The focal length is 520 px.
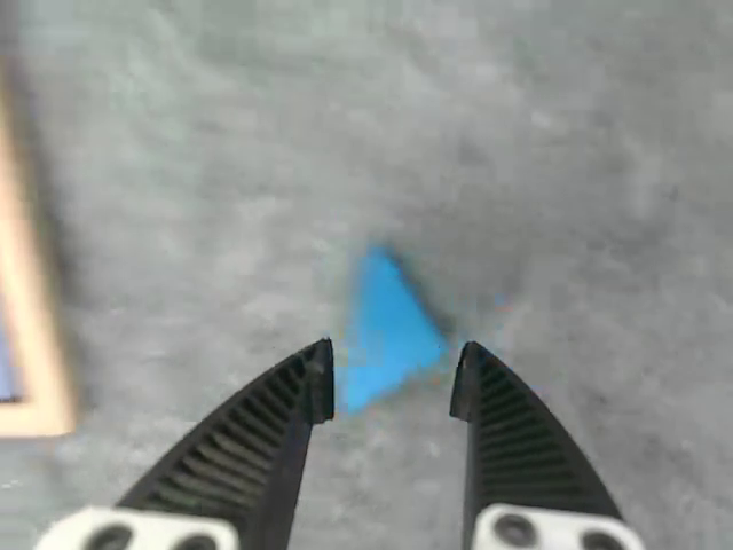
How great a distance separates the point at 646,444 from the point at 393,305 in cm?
9.3

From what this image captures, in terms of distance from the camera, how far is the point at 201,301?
147mm

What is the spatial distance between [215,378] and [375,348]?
4.8 cm

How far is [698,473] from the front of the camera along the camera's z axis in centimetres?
16.6

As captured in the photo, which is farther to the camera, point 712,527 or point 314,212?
point 712,527

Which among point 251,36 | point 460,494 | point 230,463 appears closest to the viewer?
point 230,463

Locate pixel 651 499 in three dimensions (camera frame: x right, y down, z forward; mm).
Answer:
(93, 74, 167)

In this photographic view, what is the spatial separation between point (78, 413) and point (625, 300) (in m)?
0.164

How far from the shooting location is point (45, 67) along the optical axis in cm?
12.8

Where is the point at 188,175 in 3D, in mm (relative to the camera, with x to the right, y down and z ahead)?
(-45, -24, 137)

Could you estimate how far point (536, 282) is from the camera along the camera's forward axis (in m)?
0.148

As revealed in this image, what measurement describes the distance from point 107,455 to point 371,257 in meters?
0.102

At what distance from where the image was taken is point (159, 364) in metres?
0.152

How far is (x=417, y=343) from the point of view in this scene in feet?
0.479

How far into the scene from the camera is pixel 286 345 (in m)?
0.152

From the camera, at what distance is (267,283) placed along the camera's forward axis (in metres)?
0.146

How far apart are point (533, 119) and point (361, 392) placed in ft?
0.292

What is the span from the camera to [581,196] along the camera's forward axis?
0.464 feet

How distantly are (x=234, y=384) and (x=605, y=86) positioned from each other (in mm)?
130

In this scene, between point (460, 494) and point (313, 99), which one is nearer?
point (313, 99)

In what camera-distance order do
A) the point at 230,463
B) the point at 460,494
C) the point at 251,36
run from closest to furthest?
the point at 230,463, the point at 251,36, the point at 460,494

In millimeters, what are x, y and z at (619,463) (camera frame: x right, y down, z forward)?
(81, 61, 163)
